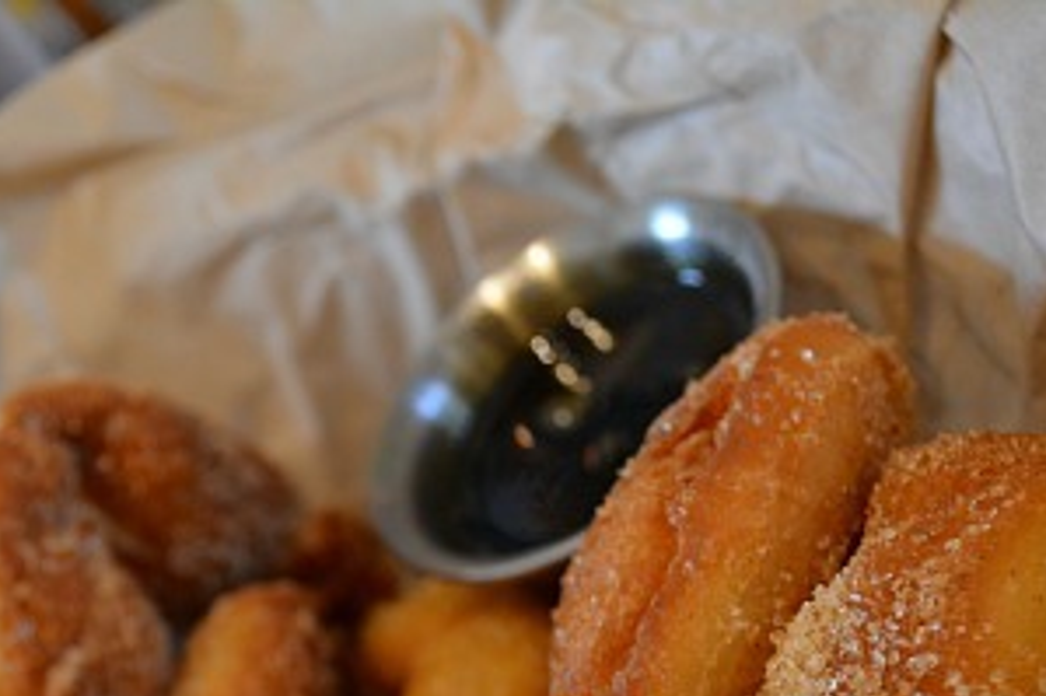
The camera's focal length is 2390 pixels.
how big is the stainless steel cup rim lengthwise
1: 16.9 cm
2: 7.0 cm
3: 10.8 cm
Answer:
2
